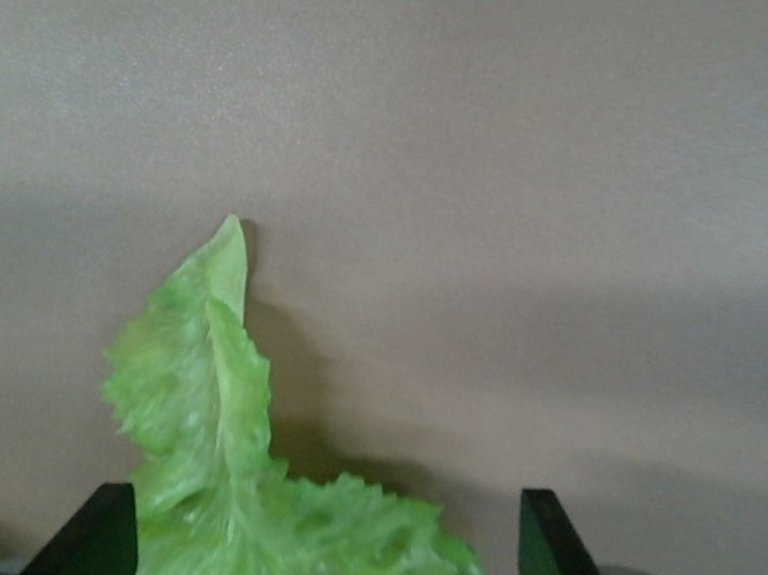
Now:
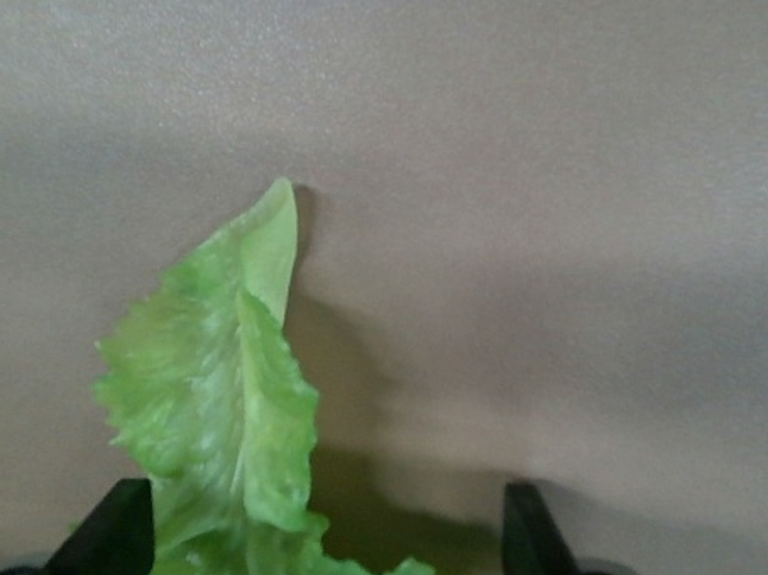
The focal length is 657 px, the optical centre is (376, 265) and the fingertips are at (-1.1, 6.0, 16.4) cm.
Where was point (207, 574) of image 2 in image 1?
[202, 525]
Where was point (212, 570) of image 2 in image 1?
[206, 521]
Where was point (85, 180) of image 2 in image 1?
[86, 231]
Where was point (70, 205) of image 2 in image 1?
[75, 250]
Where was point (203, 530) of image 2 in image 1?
[196, 490]
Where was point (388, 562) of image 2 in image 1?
[329, 475]
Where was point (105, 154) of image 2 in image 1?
[101, 210]
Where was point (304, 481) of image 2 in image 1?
[265, 427]
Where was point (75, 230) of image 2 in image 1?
[79, 269]
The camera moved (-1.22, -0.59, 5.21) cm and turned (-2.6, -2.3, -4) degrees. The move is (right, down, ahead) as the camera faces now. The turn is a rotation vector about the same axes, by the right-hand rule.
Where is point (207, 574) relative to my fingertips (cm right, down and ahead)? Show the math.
Match in image 1: (202, 525)
Lens distortion: small
Corrected for the turn = (202, 525) rotated by (2.6, 2.3, 4) degrees = (216, 477)
Disparity in y = 477 - 574 = -97 px
Pixels from centre = 477 - 265 = 212 px
Depth = (focal length · move down - pixels from centre · move ahead) / disparity = (657 · (-0.59) - 212 · 5.21) / (-97) = (-387.63 - 1104.52) / (-97) = -1492.15 / (-97) = 15.4 cm
Right of the camera = (x - centre x) · depth / focal length = (207 - 376) · 15.4 / 657 = -4.0 cm
Down from the camera = (y - centre y) · depth / focal length = (574 - 265) · 15.4 / 657 = 7.2 cm
Offset = (right, down, depth) - fingertips = (-4.0, 7.2, 15.4) - (-1.1, 6.0, 16.4) = (-2.9, 1.2, -1.0) cm
Would closing now pinch that exact spot? maybe
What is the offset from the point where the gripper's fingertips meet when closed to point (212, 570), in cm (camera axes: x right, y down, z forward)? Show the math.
Match in image 1: (206, 521)
Lens distortion: small
Corrected for the turn = (206, 521) rotated by (2.6, 2.3, 4) degrees = (220, 474)
Disparity in y = 474 - 570 = -96 px
Pixels from centre = 474 - 265 = 209 px
Depth = (focal length · move down - pixels from centre · move ahead) / disparity = (657 · (-0.59) - 209 · 5.21) / (-96) = (-387.63 - 1088.89) / (-96) = -1476.52 / (-96) = 15.4 cm
Right of the camera = (x - centre x) · depth / focal length = (212 - 376) · 15.4 / 657 = -3.8 cm
Down from the camera = (y - centre y) · depth / focal length = (570 - 265) · 15.4 / 657 = 7.1 cm
Offset = (right, down, depth) - fingertips = (-3.8, 7.1, 15.4) - (-1.1, 6.0, 16.4) = (-2.7, 1.1, -1.0) cm
Would closing now pinch that exact spot? maybe
